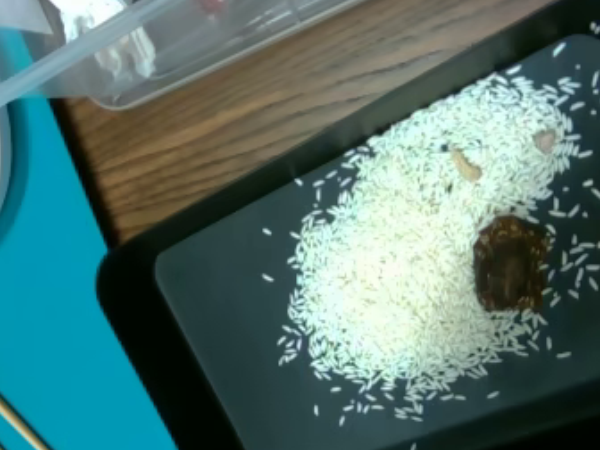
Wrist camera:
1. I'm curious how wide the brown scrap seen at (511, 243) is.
Roughly 29 mm
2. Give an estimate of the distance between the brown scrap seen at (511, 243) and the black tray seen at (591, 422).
Roughly 100 mm
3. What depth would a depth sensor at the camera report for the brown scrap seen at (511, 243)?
Roughly 249 mm
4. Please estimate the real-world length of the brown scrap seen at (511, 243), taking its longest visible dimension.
Roughly 43 mm
